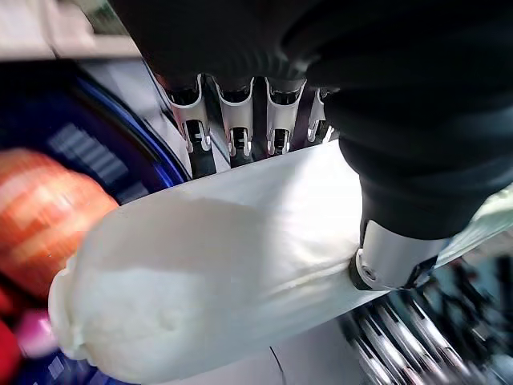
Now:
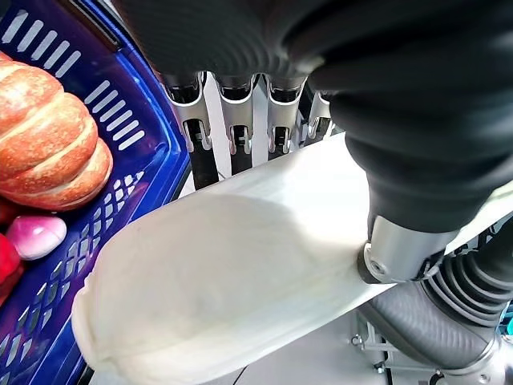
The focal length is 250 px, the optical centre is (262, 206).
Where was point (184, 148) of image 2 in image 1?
hidden
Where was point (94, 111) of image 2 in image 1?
hidden
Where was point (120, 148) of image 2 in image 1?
hidden
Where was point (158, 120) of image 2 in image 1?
hidden
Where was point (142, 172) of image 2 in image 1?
hidden
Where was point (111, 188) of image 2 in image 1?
hidden
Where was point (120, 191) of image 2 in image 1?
hidden
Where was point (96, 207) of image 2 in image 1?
hidden
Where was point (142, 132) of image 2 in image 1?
hidden
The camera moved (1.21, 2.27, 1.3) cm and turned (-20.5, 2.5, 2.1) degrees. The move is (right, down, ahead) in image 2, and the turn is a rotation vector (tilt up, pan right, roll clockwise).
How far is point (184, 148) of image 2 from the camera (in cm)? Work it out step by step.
Same point in image 1: hidden, so can't triangulate
Depth ≈ 37.7 cm
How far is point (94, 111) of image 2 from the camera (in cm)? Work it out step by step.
Same point in image 1: hidden, so can't triangulate
Depth ≈ 37.8 cm
